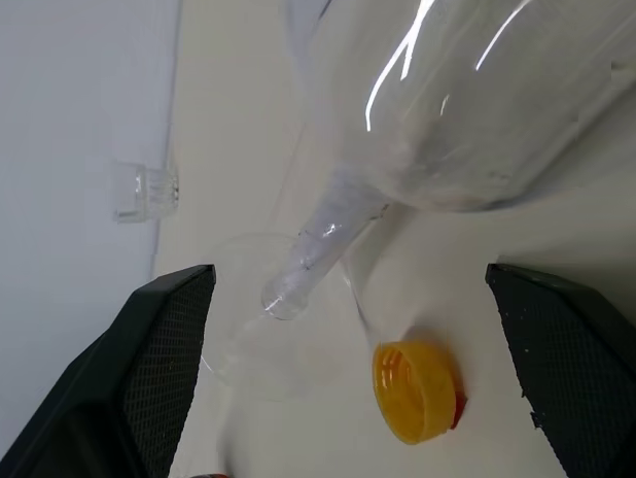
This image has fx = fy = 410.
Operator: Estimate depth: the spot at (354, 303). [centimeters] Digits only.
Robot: 17.2
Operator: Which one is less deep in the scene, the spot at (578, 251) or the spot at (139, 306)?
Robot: spot at (139, 306)
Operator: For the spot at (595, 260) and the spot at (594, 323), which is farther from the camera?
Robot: spot at (595, 260)
